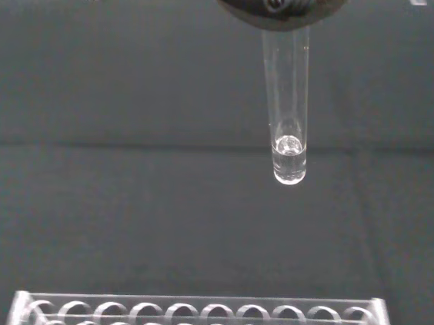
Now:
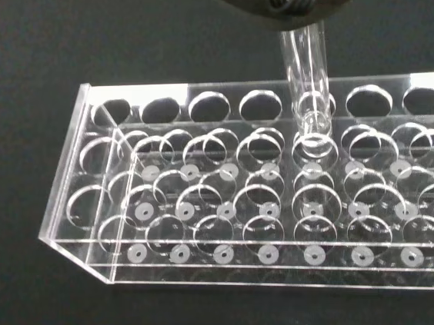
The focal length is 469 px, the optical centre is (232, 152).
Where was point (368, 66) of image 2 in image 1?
[234, 264]
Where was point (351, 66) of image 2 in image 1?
[222, 263]
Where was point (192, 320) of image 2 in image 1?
out of view
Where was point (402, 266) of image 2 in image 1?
out of view
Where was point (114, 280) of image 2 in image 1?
out of view
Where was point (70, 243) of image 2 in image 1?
out of view
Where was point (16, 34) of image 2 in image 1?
out of view
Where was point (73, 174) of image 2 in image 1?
out of view
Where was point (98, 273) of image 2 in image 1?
out of view
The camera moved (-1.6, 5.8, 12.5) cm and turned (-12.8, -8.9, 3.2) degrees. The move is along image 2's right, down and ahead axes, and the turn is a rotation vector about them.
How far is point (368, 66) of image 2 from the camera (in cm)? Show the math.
In image 1: (234, 264)
Lens distortion: small
With the camera's turn undone = (234, 264) rotated by (12.8, 8.9, -3.2) degrees = (310, 155)
Shift in y = 155 - 66 = 89 px
Pixels from centre = 155 - 152 = 3 px
Depth = (focal length * move down - pixels from centre * move ahead) / shift = (469 * 5.8 - 3 * 12.5) / 89 = (2720.2 - 37.5) / 89 = 2682.7 / 89 = 30.1 cm
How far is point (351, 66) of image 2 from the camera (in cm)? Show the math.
In image 1: (222, 263)
Lens distortion: small
With the camera's turn undone = (222, 263) rotated by (12.8, 8.9, -3.2) degrees = (298, 155)
Shift in y = 155 - 66 = 89 px
Pixels from centre = 155 - 152 = 3 px
Depth = (focal length * move down - pixels from centre * move ahead) / shift = (469 * 5.8 - 3 * 12.5) / 89 = (2720.2 - 37.5) / 89 = 2682.7 / 89 = 30.1 cm
